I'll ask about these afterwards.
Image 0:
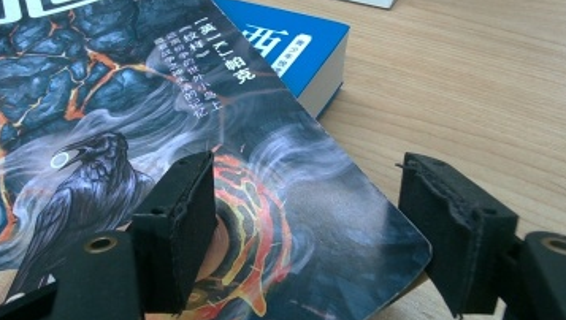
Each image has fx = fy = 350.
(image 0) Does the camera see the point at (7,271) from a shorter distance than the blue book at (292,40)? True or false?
true

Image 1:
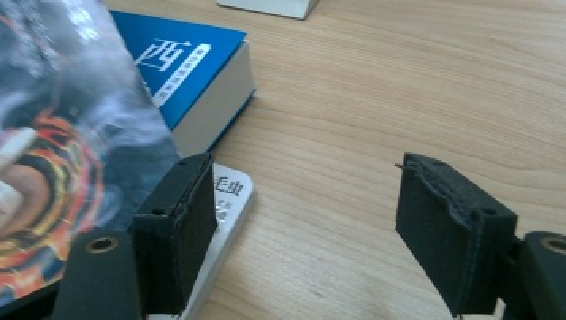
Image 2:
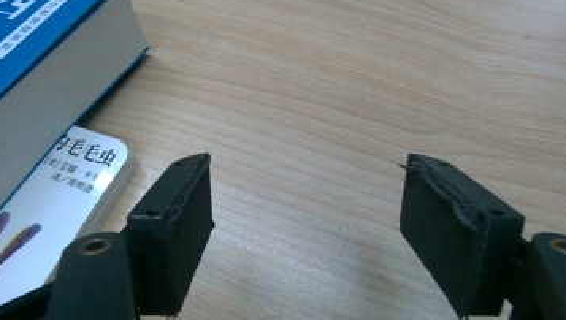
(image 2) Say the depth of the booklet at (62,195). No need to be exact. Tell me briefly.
About 134 mm from the camera.

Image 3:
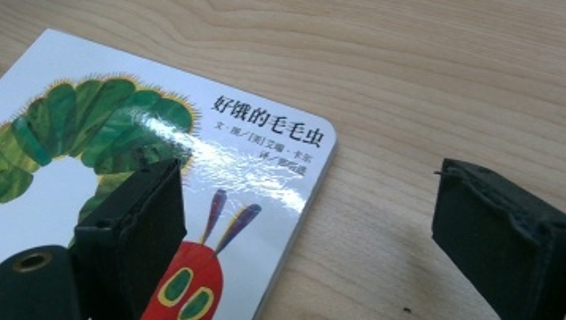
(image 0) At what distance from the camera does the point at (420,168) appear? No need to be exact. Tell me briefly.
89 mm or so.

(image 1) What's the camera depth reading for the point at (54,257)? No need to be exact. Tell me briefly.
I'd say 124 mm.

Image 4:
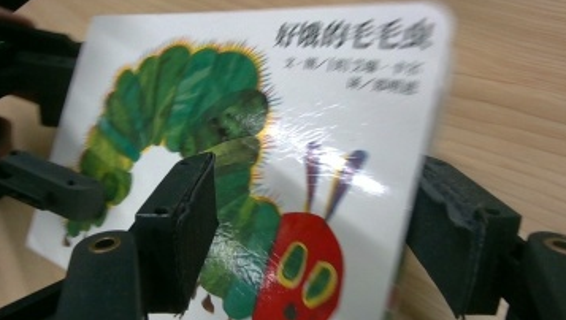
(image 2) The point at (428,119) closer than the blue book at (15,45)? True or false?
false

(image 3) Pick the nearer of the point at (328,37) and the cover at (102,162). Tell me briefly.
Looks like the cover at (102,162).

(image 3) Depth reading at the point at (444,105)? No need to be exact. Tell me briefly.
Roughly 146 mm from the viewpoint.

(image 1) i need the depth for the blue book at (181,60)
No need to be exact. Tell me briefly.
About 170 mm from the camera.

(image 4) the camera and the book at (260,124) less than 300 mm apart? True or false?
true

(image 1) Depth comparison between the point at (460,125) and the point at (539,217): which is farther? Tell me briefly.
I'd go with the point at (460,125).

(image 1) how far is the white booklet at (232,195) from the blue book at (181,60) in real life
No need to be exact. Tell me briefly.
About 72 mm.

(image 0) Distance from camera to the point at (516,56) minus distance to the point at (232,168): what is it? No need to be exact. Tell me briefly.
It's 102 mm farther away.

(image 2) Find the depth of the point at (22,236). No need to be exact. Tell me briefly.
126 mm, roughly.

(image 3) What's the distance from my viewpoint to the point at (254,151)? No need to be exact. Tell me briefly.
Looks like 138 mm.

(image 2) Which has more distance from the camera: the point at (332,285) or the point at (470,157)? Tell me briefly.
the point at (470,157)

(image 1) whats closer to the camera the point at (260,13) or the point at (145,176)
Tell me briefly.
The point at (145,176), it seems.

